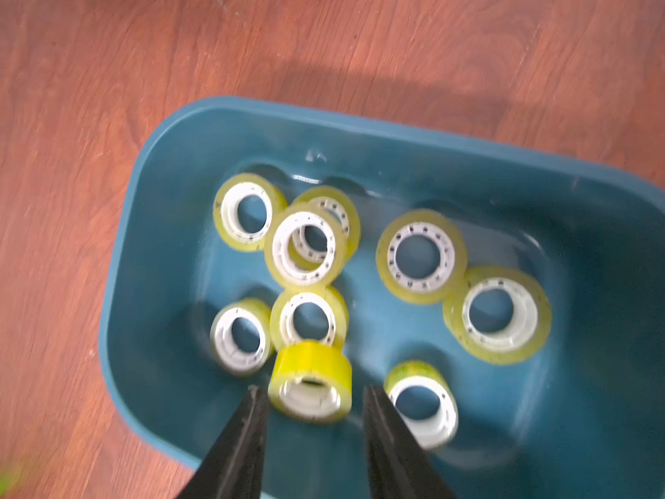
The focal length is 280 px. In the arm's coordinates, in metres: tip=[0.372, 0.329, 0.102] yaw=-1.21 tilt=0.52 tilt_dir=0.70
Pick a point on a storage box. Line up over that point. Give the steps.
Storage box: pixel (631, 259)
Going straight down, the gripper lands at: (345, 341)
Error right in the picture ≈ 0.123 m
Error up in the picture ≈ 0.048 m
Picture right, in the arm's axes = (cos(yaw), sin(yaw)) = (cos(-1.21), sin(-1.21)) = (0.353, -0.936)
Picture up, in the arm's axes = (-sin(yaw), cos(yaw)) = (0.936, 0.353)
Move = error right × picture right + error up × picture up = 0.123 × (0.353, -0.936) + 0.048 × (0.936, 0.353) = (0.088, -0.098) m
Goal = tip + move = (0.372, 0.329) + (0.088, -0.098) = (0.460, 0.231) m
Length of the move = √(0.088² + (-0.098)²) = 0.132 m
Already lined up (within 0.02 m)? 0.132 ≥ 0.02, so no
